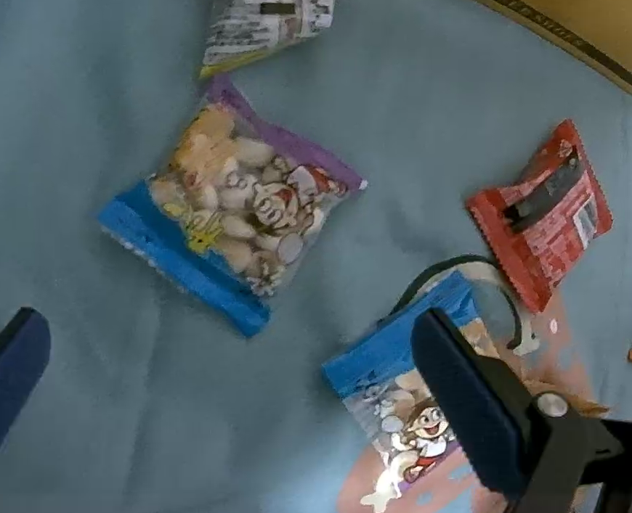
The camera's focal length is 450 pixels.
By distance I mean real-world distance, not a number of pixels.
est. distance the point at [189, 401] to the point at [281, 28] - 5.6 in
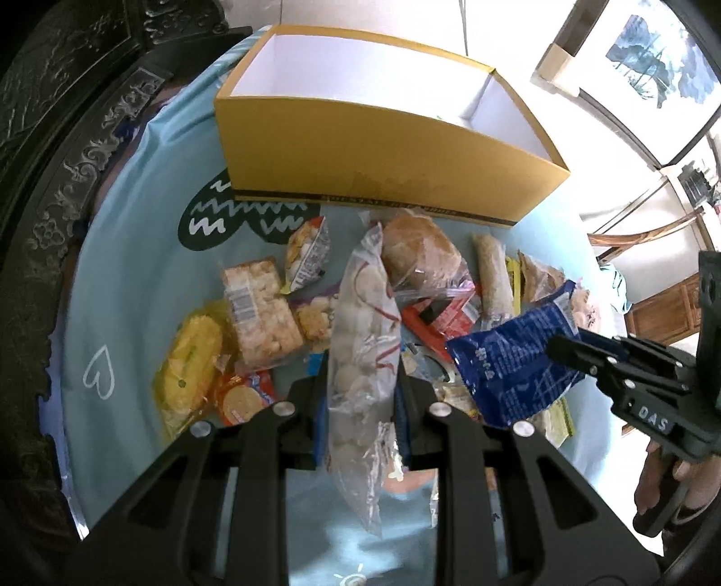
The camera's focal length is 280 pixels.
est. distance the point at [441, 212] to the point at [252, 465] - 11.2 in
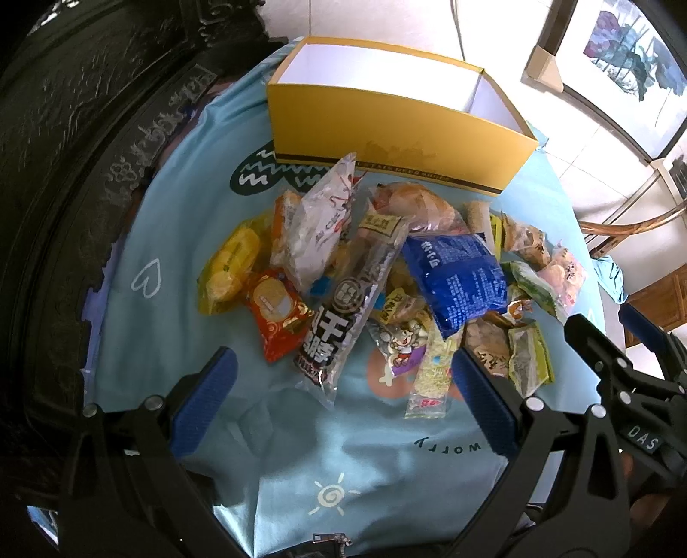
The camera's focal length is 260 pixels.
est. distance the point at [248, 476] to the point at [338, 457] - 3.5 in
